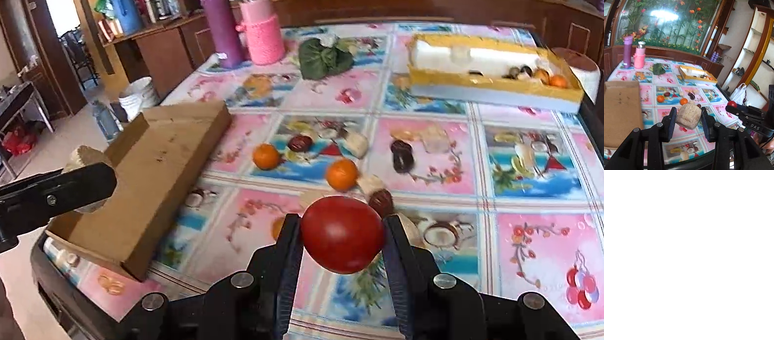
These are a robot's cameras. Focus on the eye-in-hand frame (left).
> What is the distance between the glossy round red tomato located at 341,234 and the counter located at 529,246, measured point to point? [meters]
roughly 0.241 m
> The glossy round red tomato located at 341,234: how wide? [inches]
roughly 1.2 in
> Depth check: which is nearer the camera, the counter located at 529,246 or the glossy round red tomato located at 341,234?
the glossy round red tomato
